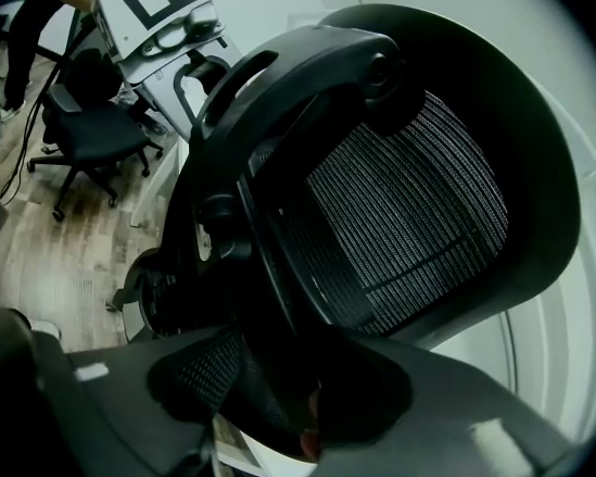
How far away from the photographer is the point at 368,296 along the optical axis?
2.934 ft

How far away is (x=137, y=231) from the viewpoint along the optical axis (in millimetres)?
751

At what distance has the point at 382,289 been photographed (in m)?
0.878

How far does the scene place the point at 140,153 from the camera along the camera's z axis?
0.852 metres

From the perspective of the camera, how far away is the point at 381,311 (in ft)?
2.810

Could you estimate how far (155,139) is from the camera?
76.5 centimetres

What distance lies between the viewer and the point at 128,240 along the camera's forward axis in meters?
0.683
